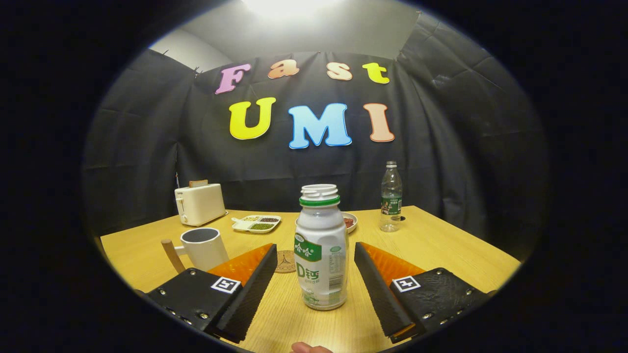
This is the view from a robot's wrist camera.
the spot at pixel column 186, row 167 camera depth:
82 cm
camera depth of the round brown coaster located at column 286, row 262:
28 cm
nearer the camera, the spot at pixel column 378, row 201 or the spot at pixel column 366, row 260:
the spot at pixel column 366, row 260
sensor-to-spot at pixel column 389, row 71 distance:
82 cm
